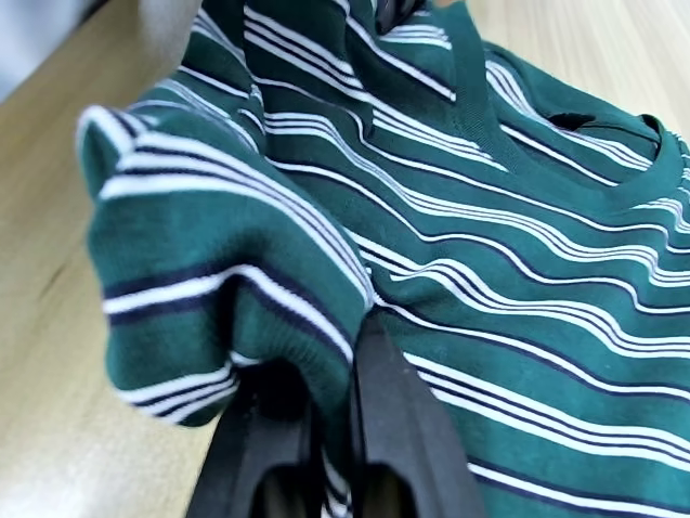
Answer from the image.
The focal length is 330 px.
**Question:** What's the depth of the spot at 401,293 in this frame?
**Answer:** 102 millimeters.

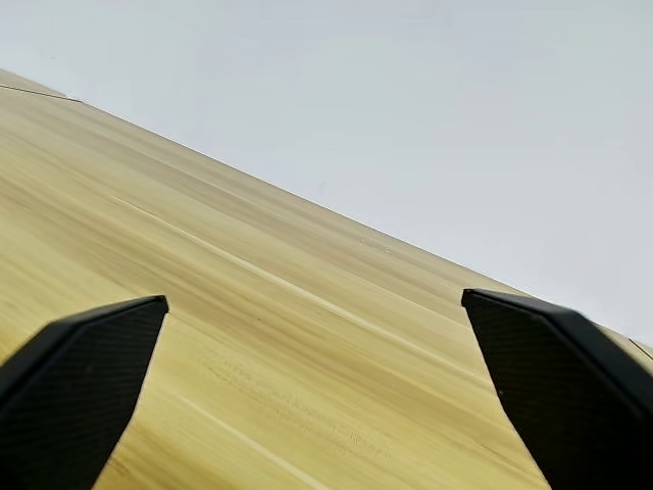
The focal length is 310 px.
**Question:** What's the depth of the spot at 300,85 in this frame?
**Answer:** 544 millimeters.

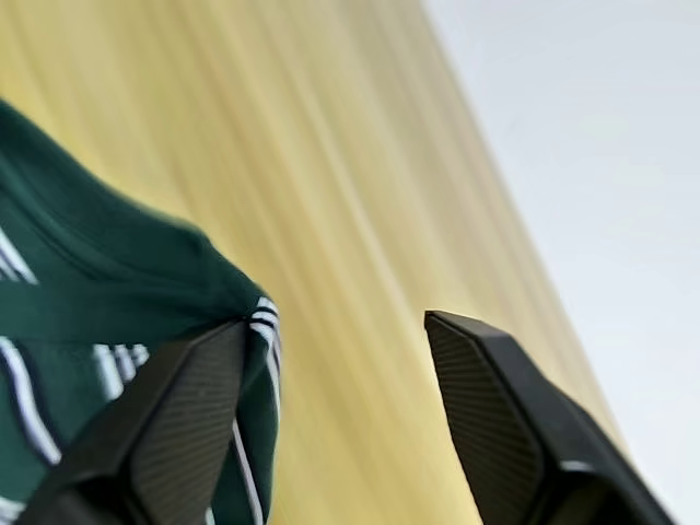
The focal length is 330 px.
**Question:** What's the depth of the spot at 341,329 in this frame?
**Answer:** 220 millimeters.

